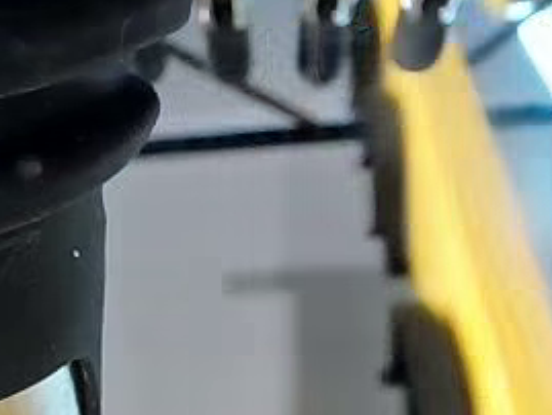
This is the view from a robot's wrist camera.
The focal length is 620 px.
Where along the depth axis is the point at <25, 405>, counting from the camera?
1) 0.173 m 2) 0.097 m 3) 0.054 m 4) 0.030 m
2)

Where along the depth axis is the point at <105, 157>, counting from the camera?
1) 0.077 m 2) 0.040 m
1)

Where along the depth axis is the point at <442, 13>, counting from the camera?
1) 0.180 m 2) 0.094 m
1)

